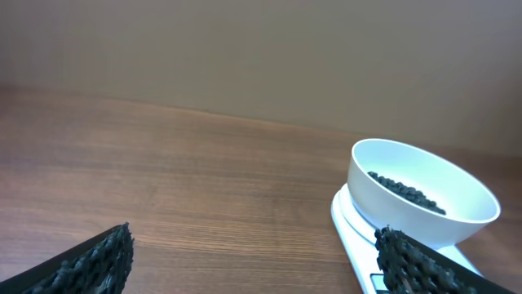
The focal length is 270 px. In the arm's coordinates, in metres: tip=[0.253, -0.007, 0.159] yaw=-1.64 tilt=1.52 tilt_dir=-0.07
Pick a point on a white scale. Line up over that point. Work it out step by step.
White scale: at (356, 231)
Going straight down, the gripper lands: below the image
Offset right in the image: about 0.143 m
Offset up in the image: about 0.167 m
Image right, in the arm's axes = (cos(yaw), sin(yaw)) = (cos(-1.64), sin(-1.64)) = (-0.069, -0.998)
Image up, in the arm's axes = (-sin(yaw), cos(yaw)) = (0.998, -0.069)
Move = offset right * image right + offset up * image up = 0.143 * (-0.069, -0.998) + 0.167 * (0.998, -0.069) = (0.157, -0.154) m
Target = tip + move = (0.253, -0.007) + (0.157, -0.154) = (0.410, -0.161) m
Length of the move = sqrt(0.157^2 + (-0.154)^2) = 0.220 m
Lined up before the move (within 0.02 m)? 0.220 >= 0.02, so no
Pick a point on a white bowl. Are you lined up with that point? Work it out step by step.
White bowl: at (401, 162)
Going straight down, the gripper lands: below the image
Offset right in the image: about 0.229 m
Offset up in the image: about 0.270 m
Image right, in the arm's axes = (cos(yaw), sin(yaw)) = (cos(-1.64), sin(-1.64)) = (-0.069, -0.998)
Image up, in the arm's axes = (-sin(yaw), cos(yaw)) = (0.998, -0.069)
Move = offset right * image right + offset up * image up = 0.229 * (-0.069, -0.998) + 0.270 * (0.998, -0.069) = (0.254, -0.247) m
Target = tip + move = (0.253, -0.007) + (0.254, -0.247) = (0.507, -0.254) m
Length of the move = sqrt(0.254^2 + (-0.247)^2) = 0.354 m
Lined up (within 0.02 m)? 0.354 >= 0.02, so no
